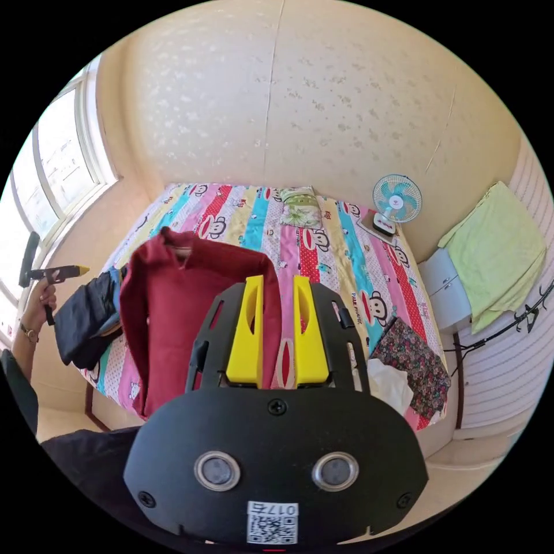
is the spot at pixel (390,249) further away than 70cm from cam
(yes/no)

yes

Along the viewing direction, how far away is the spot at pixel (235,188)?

124.6cm

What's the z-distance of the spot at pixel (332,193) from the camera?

128.2cm

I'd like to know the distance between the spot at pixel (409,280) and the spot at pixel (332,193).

97.5cm

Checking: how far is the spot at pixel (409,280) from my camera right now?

93.6cm

